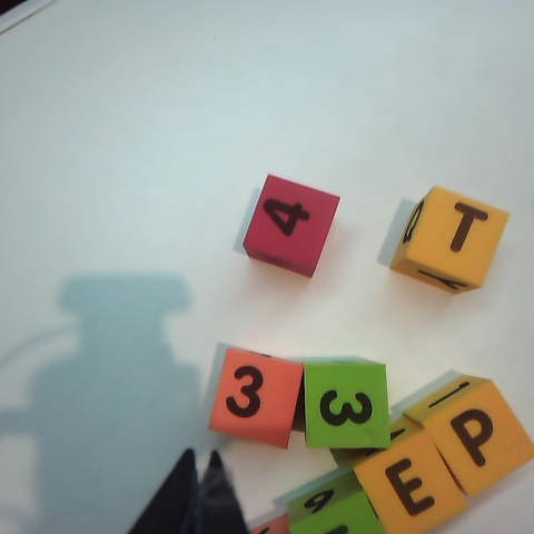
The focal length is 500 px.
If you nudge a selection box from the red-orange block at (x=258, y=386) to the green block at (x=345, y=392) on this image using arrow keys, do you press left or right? Right.
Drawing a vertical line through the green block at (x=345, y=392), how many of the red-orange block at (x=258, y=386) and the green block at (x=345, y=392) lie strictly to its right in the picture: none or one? None.
